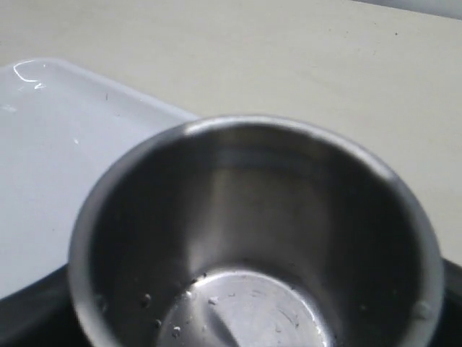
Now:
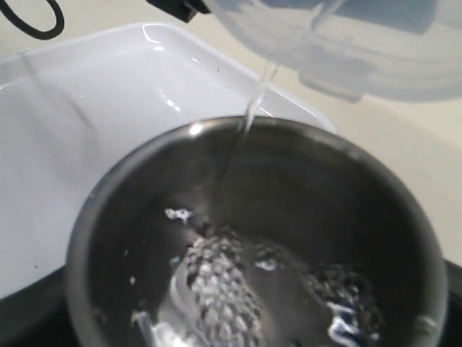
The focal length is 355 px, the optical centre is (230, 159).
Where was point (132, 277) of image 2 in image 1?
moved
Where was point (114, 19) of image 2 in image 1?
out of view
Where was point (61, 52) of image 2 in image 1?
out of view
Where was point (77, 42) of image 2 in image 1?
out of view
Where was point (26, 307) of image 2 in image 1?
on the gripper
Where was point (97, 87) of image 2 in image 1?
out of view
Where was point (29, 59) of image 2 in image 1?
out of view
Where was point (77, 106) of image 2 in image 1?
out of view
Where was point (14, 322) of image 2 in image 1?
on the gripper
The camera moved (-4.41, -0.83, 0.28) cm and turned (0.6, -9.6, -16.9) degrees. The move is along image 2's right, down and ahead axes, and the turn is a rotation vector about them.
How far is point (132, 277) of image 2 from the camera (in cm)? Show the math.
In image 1: it moved, so can't triangulate
Depth: about 9.3 cm
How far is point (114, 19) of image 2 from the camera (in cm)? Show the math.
In image 1: out of view, so can't triangulate
Depth: about 32.3 cm
